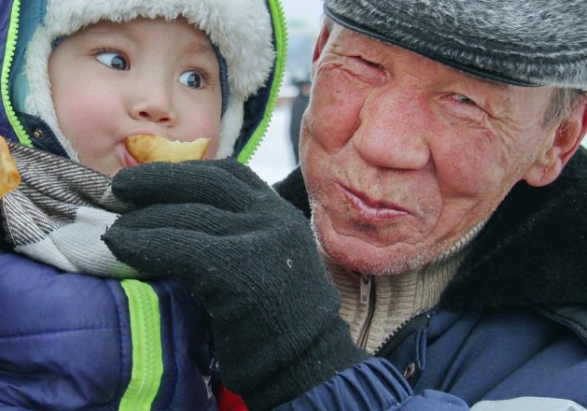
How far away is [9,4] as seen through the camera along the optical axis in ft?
4.41

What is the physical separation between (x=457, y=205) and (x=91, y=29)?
2.43 feet

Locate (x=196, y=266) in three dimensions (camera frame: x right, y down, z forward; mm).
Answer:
(-140, 88, 1125)

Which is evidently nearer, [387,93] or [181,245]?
[181,245]

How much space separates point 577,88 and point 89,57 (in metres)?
0.86

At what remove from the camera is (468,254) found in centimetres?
150

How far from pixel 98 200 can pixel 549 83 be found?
30.7 inches

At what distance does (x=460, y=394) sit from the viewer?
1370mm

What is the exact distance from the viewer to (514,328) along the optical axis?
143 cm

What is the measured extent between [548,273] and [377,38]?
1.65ft

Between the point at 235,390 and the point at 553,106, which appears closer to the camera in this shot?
the point at 235,390

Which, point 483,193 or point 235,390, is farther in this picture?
point 483,193

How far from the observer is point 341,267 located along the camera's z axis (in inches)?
62.6

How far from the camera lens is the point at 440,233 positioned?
4.77 feet

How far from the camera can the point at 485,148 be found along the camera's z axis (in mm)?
1376

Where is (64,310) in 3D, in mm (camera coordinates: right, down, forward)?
(-359, 165, 1212)

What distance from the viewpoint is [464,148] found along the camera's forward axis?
1.36 m

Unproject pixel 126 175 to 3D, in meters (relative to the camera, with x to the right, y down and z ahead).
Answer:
(-0.27, -0.05, 1.24)

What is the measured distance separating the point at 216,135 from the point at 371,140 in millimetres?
379

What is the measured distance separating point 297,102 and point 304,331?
8.96 meters

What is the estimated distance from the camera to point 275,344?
44.6 inches
